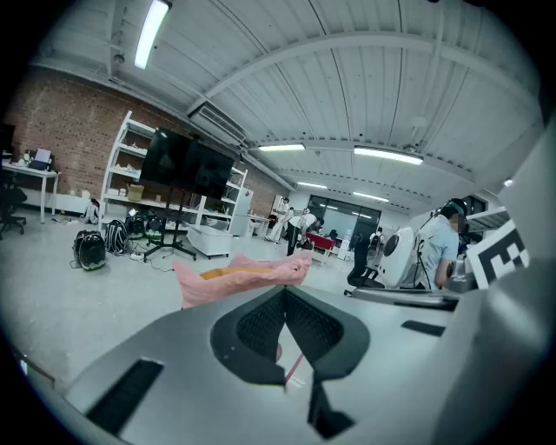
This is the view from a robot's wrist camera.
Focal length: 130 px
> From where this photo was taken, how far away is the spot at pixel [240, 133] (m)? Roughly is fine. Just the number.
2.7
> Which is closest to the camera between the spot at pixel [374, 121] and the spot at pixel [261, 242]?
spot at pixel [374, 121]
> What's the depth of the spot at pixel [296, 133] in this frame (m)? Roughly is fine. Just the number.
2.5
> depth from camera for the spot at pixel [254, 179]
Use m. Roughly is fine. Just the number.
4.5
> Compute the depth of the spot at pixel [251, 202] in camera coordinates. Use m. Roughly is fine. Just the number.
4.7
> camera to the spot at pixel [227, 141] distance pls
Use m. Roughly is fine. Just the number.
3.0
